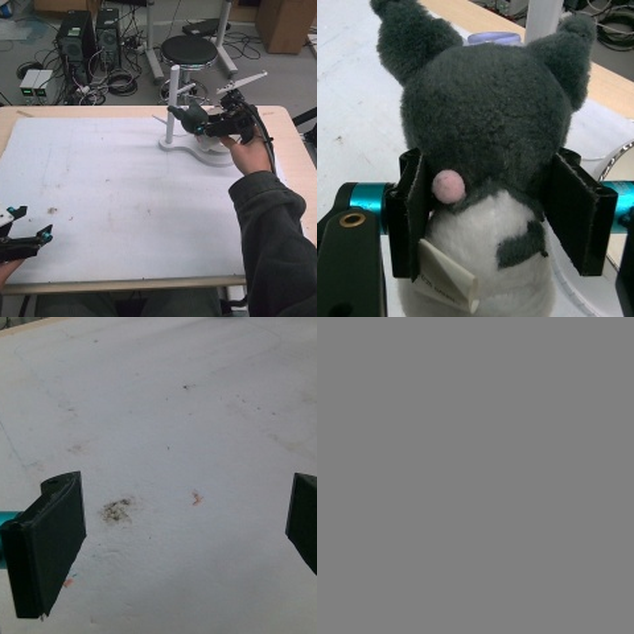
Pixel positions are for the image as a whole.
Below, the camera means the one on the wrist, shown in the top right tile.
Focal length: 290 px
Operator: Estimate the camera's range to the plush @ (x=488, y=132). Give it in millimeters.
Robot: 78 millimeters
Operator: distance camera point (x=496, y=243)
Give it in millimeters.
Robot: 75 millimeters
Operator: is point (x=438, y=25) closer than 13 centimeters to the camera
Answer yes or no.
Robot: yes
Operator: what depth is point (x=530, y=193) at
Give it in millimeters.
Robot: 87 millimeters
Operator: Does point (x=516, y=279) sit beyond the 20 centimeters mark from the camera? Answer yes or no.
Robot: no
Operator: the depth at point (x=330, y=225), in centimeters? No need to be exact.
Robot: 6 centimeters
